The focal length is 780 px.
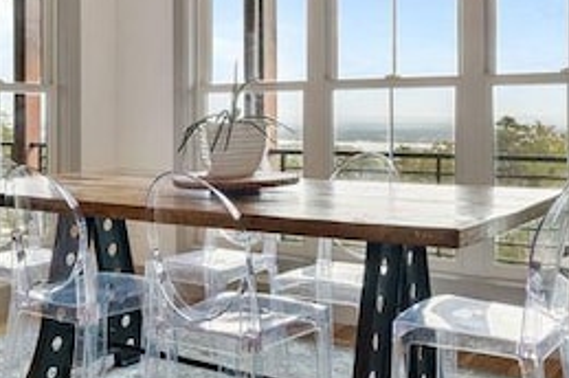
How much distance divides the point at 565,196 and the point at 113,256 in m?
1.84

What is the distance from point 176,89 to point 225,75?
0.30 m

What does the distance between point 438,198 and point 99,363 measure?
1441mm

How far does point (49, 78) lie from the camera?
4538 millimetres

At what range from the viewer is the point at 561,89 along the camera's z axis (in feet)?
11.5

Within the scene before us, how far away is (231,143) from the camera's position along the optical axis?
258cm

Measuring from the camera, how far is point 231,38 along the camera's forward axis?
177 inches

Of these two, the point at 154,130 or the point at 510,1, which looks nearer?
the point at 510,1

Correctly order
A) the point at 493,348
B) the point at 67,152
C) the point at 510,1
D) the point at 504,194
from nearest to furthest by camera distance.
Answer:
the point at 493,348 → the point at 504,194 → the point at 510,1 → the point at 67,152

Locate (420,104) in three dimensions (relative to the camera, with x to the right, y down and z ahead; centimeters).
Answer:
(67, -42, 385)

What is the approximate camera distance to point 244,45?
175 inches

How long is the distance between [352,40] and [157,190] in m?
1.95

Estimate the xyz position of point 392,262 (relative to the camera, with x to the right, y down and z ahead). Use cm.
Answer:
(31, 21, 228)

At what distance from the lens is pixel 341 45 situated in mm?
4066

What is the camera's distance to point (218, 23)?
14.9ft

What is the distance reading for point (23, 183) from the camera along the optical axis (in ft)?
8.52

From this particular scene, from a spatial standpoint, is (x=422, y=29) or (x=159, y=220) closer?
(x=159, y=220)

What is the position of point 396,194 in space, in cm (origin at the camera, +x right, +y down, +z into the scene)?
(37, 1, 261)

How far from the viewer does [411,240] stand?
72.8 inches

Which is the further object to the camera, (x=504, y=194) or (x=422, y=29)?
(x=422, y=29)

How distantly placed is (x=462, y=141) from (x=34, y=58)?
2.49 metres

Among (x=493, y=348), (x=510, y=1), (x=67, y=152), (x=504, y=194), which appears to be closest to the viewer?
(x=493, y=348)

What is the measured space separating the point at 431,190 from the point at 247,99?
6.31ft
